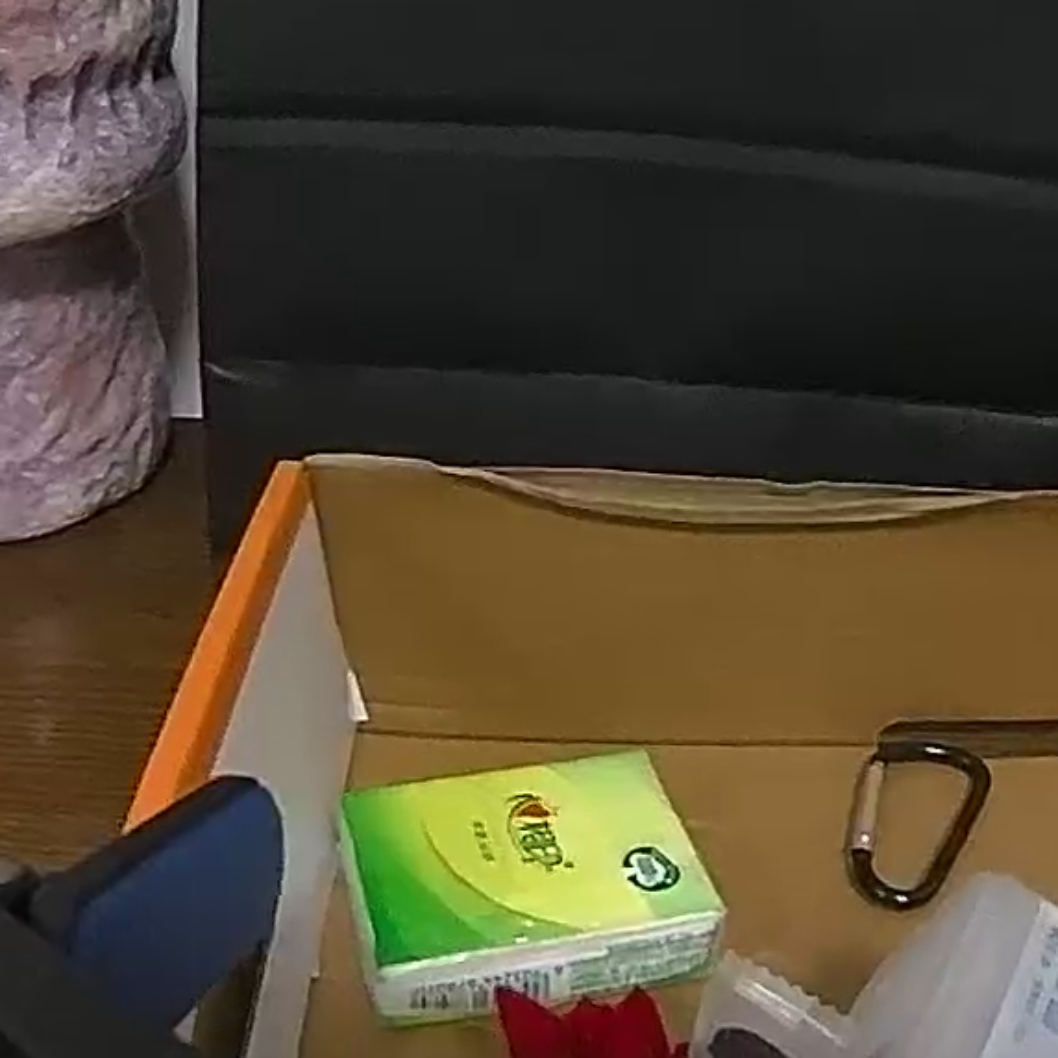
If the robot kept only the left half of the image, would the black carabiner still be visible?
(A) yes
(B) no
B
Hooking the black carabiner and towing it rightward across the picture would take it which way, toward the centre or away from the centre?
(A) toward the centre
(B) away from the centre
B
